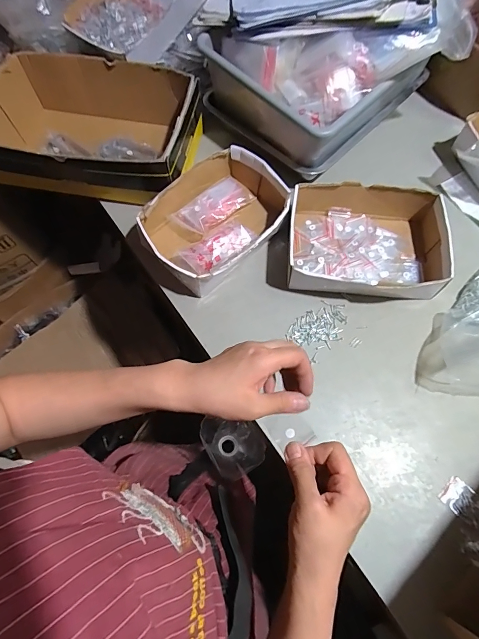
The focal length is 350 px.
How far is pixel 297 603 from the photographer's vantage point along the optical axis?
0.295m

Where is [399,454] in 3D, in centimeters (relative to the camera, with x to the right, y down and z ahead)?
(22.0, 18.5, 47.9)

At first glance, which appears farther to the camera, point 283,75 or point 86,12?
point 86,12

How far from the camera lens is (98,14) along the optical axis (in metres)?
0.687

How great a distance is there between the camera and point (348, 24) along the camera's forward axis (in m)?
0.538

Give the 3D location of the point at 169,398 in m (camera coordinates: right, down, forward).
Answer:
(-0.069, 0.078, 0.345)

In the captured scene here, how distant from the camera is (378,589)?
1.373 ft

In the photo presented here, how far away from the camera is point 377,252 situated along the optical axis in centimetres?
59.5

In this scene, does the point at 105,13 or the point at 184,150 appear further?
the point at 105,13

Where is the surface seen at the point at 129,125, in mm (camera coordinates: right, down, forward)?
(-221, -390, 727)

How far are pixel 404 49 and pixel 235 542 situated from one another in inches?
27.99

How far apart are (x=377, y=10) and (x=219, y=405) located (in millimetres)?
600

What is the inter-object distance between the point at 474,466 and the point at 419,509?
100 millimetres

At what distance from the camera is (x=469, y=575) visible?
0.419 m

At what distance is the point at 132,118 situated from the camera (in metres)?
0.726

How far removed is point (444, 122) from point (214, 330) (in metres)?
0.636

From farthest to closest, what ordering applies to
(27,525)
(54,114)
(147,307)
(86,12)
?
(147,307)
(54,114)
(86,12)
(27,525)

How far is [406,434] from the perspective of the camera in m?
0.489

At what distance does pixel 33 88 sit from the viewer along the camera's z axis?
70.3cm

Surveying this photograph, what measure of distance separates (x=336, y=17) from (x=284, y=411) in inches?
23.04

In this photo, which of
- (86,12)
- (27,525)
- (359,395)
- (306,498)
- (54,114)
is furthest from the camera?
(54,114)

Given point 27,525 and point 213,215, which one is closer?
point 27,525

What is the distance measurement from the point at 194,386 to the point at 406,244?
460 millimetres
